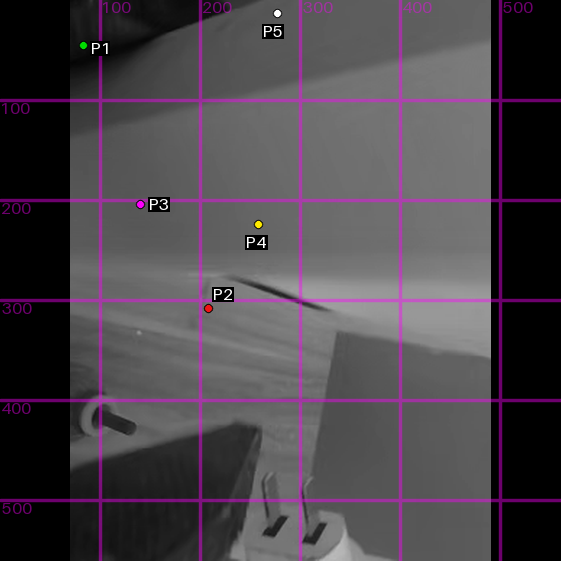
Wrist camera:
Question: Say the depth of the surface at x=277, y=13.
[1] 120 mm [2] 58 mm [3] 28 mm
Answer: [2]

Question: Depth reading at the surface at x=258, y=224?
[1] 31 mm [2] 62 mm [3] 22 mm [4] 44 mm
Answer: [2]

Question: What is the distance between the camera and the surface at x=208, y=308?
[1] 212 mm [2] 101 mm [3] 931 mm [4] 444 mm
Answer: [4]

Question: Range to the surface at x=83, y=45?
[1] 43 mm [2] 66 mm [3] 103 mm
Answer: [2]

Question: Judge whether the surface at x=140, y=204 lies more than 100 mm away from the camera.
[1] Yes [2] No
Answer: [2]

